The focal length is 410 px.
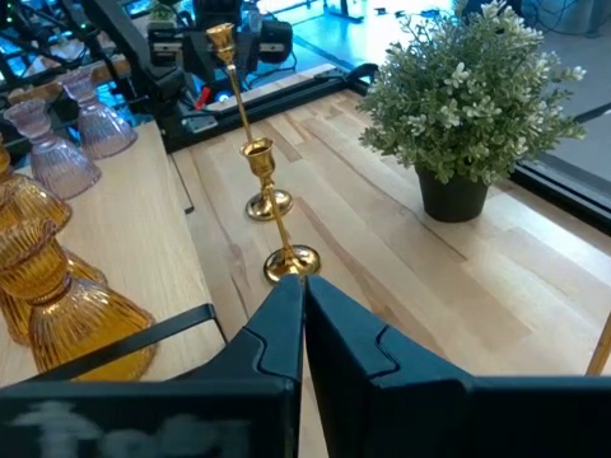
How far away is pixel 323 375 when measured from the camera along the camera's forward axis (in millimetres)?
85

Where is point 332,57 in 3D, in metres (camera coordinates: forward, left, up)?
(3.514, -0.224, 1.451)

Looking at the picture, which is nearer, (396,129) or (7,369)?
(7,369)

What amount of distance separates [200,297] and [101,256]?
4.41 inches

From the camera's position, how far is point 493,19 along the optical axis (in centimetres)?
36.7

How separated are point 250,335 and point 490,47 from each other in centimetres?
38.5

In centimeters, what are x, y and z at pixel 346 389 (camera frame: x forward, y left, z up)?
(7.1, -0.7, -2.7)

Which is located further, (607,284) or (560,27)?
(560,27)

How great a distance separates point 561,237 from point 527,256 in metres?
0.046

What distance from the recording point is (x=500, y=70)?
361 mm

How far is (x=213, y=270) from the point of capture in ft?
1.654

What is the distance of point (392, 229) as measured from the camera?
0.501m

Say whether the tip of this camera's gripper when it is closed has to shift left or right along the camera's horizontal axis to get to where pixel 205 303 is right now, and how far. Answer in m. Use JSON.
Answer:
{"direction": "left", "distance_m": 0.063}

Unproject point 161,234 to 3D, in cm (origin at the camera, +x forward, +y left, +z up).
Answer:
(31.8, 11.5, -0.5)

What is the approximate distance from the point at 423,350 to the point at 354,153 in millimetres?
605

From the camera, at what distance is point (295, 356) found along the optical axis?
65 millimetres

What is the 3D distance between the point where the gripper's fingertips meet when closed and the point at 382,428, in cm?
5.4

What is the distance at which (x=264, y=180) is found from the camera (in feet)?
1.306

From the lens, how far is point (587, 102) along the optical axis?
86.77 inches

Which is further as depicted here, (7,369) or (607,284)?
(607,284)

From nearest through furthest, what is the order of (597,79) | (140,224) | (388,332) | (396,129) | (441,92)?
(388,332), (140,224), (441,92), (396,129), (597,79)

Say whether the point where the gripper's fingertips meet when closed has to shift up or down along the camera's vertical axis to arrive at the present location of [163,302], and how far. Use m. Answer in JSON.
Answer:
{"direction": "down", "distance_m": 0.030}

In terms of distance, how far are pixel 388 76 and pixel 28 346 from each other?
0.380m

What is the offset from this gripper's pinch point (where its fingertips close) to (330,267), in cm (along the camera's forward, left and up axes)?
(36.0, -2.6, -2.6)

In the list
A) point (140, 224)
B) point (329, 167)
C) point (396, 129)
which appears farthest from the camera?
point (329, 167)

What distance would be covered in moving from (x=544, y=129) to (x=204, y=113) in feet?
2.070

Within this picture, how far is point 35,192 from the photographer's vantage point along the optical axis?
344 millimetres
